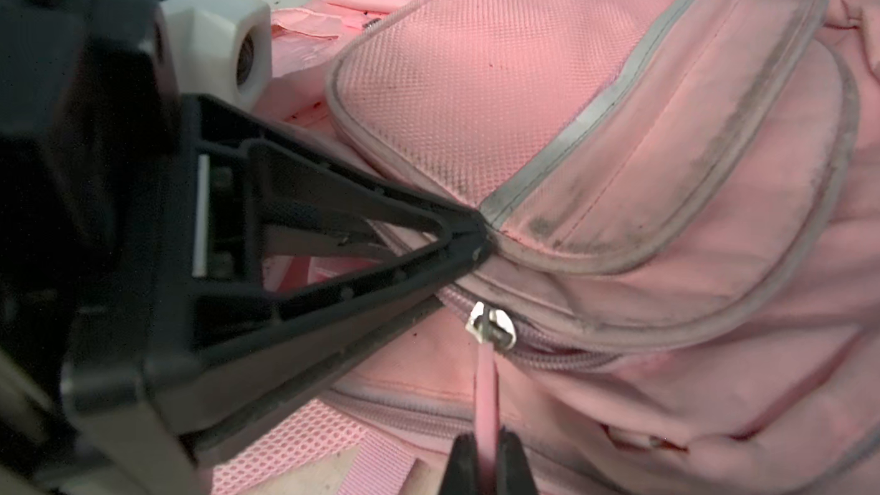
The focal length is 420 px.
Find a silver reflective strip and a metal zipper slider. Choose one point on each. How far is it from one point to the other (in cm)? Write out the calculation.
Silver reflective strip: at (498, 206), depth: about 13.3 cm
Metal zipper slider: at (490, 325), depth: about 12.0 cm
Difference across the image: about 3.2 cm
Depth difference = 13.3 - 12.0 = 1.3 cm
Distance = sqrt(difference across the image^2 + depth difference^2) = sqrt(3.2^2 + 1.3^2) = 3.5 cm
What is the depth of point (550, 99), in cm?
16.3
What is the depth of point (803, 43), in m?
0.19
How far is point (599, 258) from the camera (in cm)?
12.5
